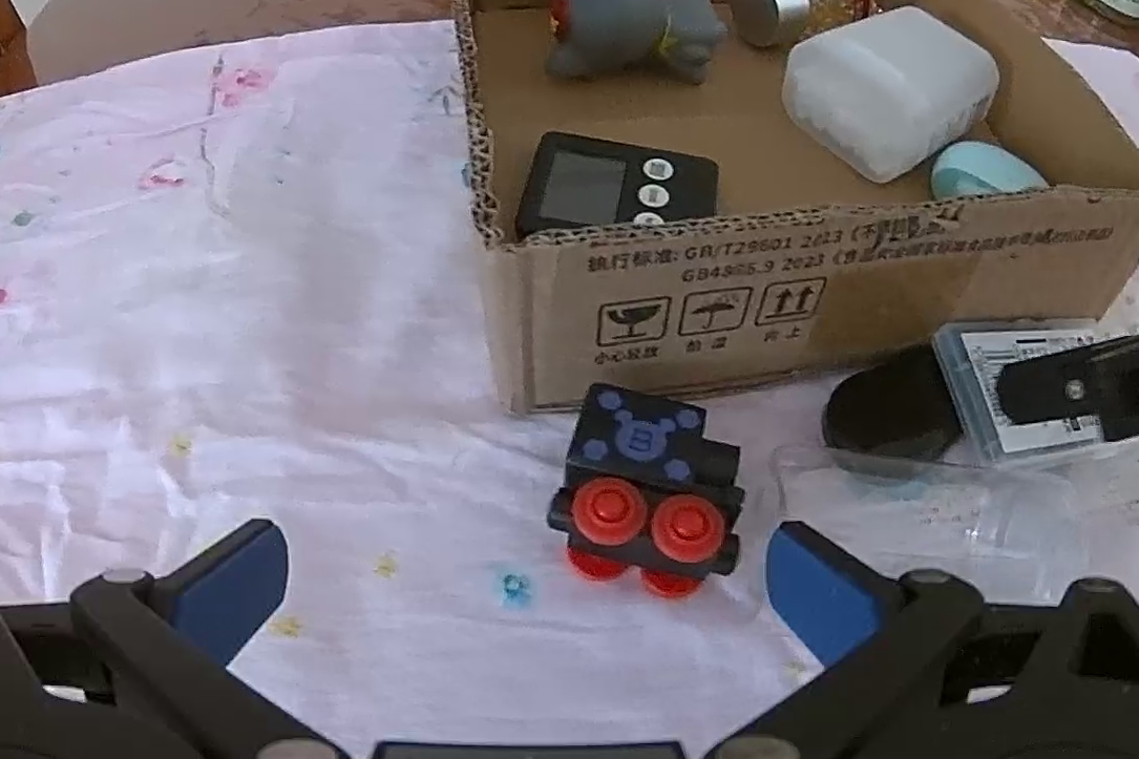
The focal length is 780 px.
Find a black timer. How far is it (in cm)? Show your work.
Position in the image: (586, 181)
Edge pixels: (525, 185), (716, 166)
Size in pixels = √((716 - 525)² + (185 - 166)²) = 192 px
Actual size ≈ 7.2 cm
Depth = focal length × actual size / size in pixels = 780 × 7.2 / 192 = 29.2 cm
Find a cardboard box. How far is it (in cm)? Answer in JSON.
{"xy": [837, 267], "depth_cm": 20.9}
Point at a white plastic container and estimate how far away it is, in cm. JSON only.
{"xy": [889, 86], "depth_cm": 26.5}
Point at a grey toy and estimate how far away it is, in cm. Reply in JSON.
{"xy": [620, 15], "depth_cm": 30.2}
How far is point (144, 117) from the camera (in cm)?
35.3
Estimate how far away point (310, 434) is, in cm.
24.1
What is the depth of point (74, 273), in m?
0.287
